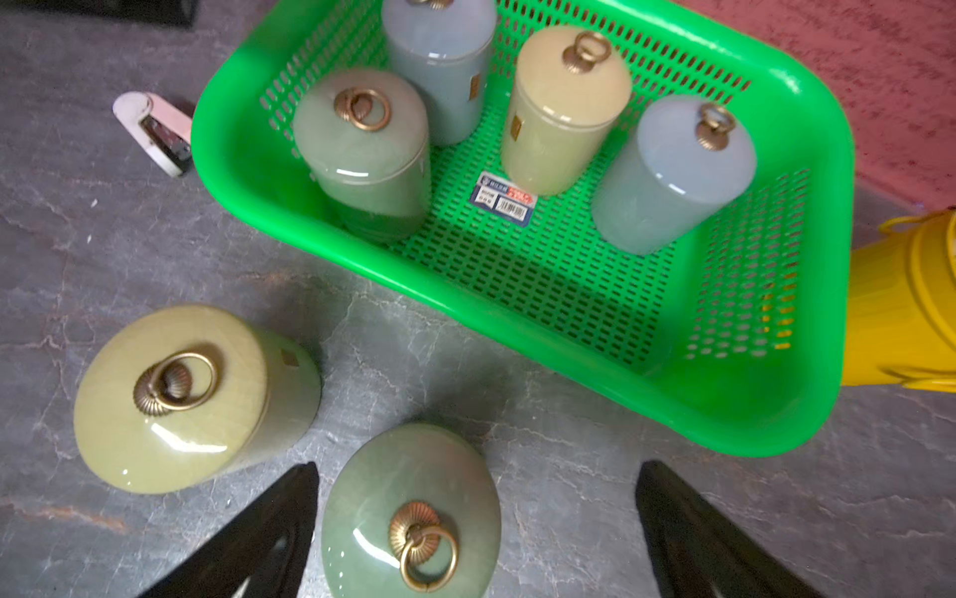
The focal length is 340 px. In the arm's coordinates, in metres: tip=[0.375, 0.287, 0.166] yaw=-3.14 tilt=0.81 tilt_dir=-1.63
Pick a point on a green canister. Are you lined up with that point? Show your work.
Green canister: at (414, 513)
Spot straight below the gripper: (464, 460)
Error right in the picture: about -0.022 m
Error up in the picture: about -0.018 m
Picture right, in the arm's axes = (cos(yaw), sin(yaw)) = (cos(-3.14), sin(-3.14)) = (-1.000, -0.002)
Picture up, in the arm's axes = (-sin(yaw), cos(yaw)) = (0.002, -1.000)
Move = error right * picture right + error up * picture up = -0.022 * (-1.000, -0.002) + (-0.018) * (0.002, -1.000) = (0.022, 0.018) m
New position = tip + move = (0.375, 0.287) + (0.022, 0.018) = (0.397, 0.305) m
Length of the move = sqrt(0.022^2 + 0.018^2) = 0.028 m
Lined up (within 0.02 m)? 0.028 >= 0.02, so no
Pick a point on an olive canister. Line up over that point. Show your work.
Olive canister: at (171, 399)
Spot straight below the gripper: (464, 460)
Error right in the picture: about -0.128 m
Error up in the picture: about 0.023 m
Picture right, in the arm's axes = (cos(yaw), sin(yaw)) = (cos(-3.14), sin(-3.14)) = (-1.000, -0.002)
Picture up, in the arm's axes = (-sin(yaw), cos(yaw)) = (0.002, -1.000)
Move = error right * picture right + error up * picture up = -0.128 * (-1.000, -0.002) + 0.023 * (0.002, -1.000) = (0.128, -0.023) m
New position = tip + move = (0.375, 0.287) + (0.128, -0.023) = (0.503, 0.264) m
Length of the move = sqrt(0.128^2 + (-0.023)^2) = 0.130 m
Lined up already (within 0.02 m)? 0.130 >= 0.02, so no
